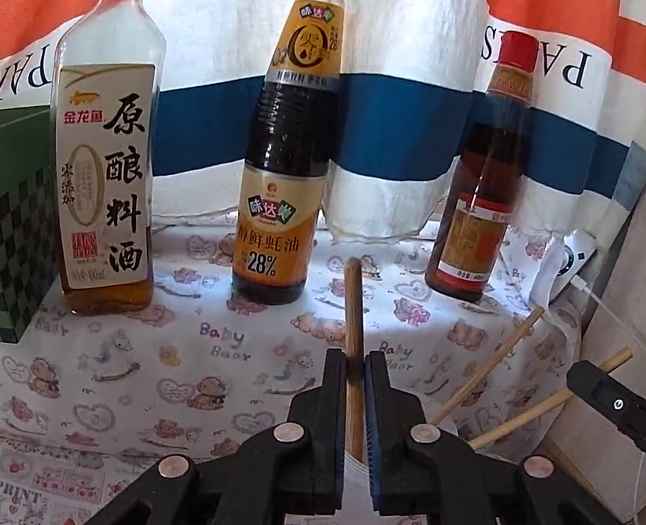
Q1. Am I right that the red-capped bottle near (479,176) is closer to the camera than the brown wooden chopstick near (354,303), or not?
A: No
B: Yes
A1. A

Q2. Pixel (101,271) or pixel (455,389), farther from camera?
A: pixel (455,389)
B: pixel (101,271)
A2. A

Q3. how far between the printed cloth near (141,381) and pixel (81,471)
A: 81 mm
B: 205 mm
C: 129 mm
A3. C

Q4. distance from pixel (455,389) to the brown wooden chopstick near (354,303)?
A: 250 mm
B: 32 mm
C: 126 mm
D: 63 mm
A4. A

